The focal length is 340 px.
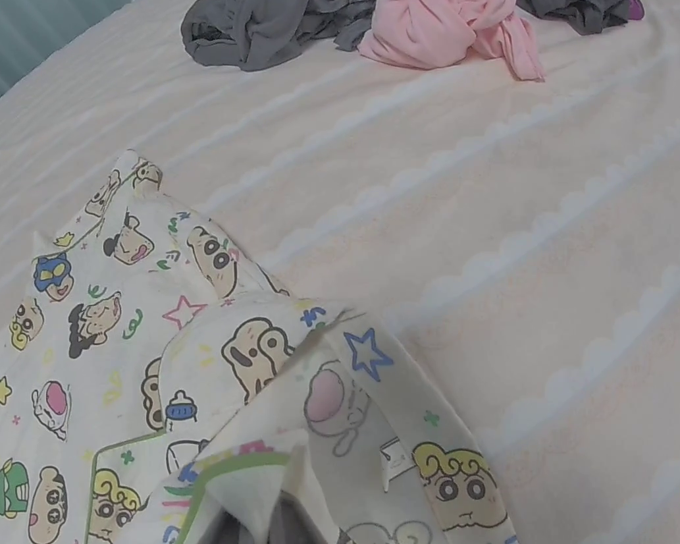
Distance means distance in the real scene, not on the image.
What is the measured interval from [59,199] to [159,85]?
7.72 inches

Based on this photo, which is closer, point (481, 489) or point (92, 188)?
point (481, 489)

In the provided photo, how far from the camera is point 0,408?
0.172 meters

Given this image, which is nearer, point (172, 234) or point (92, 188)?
point (172, 234)

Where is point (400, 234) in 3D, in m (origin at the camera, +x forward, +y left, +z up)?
(0.216, -0.038, 0.023)

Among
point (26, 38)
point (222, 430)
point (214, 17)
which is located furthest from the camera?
point (26, 38)

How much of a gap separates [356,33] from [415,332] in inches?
12.03

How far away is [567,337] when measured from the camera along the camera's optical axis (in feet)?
0.572

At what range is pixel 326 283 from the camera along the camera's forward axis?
0.204 metres

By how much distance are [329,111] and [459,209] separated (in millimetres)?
141

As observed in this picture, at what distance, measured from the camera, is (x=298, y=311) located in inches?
6.30

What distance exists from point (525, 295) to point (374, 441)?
116mm

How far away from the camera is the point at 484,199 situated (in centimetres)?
22.3

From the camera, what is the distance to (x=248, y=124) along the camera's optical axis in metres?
0.296

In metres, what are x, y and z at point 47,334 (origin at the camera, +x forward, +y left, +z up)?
(0.202, 0.229, -0.044)

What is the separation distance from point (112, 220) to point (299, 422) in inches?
8.99

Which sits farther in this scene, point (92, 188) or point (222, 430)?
point (92, 188)

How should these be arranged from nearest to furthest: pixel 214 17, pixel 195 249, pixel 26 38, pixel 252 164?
pixel 195 249
pixel 252 164
pixel 214 17
pixel 26 38

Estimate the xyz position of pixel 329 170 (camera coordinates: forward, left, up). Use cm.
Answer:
(25.0, 0.6, 7.4)

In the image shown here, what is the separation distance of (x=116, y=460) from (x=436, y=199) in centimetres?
25.3

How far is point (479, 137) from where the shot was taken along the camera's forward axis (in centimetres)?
25.0

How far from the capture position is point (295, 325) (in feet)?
0.517

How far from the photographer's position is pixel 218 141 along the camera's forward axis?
290mm
